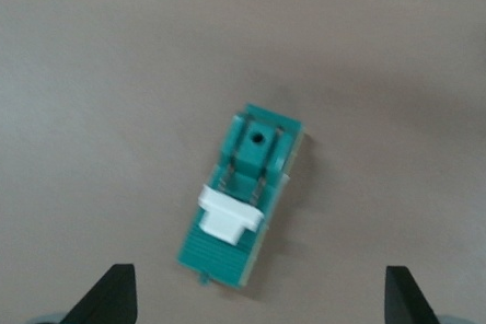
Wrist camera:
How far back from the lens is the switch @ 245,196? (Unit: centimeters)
27.7 cm
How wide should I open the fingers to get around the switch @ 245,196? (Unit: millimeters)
48 mm
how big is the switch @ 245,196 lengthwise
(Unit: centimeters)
12.0 cm
